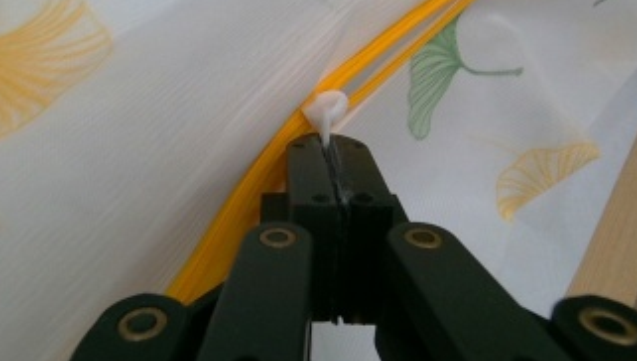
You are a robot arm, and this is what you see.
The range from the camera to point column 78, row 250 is 8.5 cm.
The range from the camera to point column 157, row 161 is 9.2 cm.
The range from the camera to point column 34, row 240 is 9.4 cm.
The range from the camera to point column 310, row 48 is 11.9 cm.
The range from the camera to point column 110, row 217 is 8.8 cm.
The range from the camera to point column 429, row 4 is 15.5 cm.
